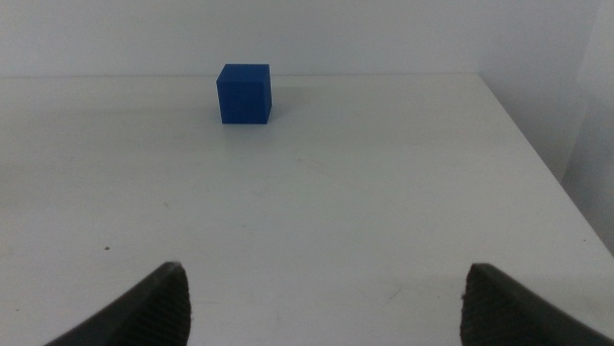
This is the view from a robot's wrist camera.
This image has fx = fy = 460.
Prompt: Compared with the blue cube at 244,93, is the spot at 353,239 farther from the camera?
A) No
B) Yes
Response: A

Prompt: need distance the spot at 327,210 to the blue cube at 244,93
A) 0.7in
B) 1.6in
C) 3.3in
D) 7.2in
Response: D

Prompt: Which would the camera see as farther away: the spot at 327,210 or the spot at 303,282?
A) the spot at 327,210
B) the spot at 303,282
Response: A

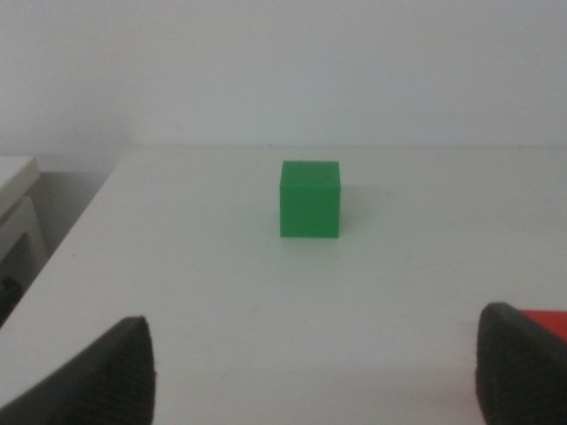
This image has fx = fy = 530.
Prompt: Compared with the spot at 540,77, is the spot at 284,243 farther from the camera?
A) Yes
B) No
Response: B

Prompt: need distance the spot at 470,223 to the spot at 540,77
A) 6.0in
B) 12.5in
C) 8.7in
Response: C

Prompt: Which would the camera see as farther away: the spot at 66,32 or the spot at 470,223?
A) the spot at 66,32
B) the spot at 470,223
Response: A

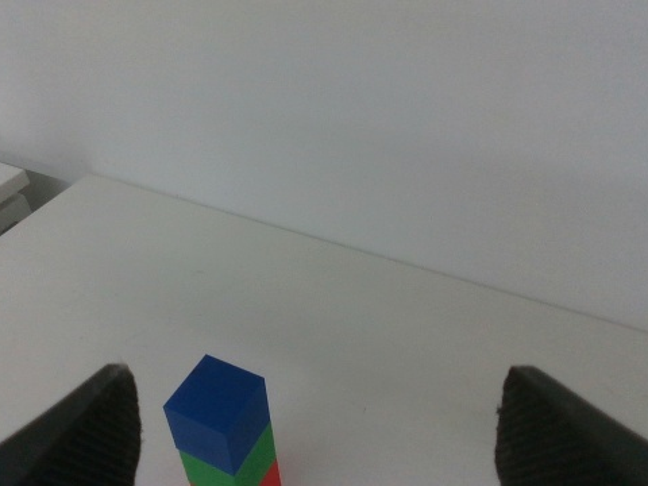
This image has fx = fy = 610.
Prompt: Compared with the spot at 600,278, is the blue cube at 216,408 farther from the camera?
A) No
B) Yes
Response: A

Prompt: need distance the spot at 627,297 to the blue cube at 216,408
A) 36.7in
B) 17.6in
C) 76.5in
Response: B

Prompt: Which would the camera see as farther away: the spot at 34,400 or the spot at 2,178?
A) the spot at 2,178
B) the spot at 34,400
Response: A

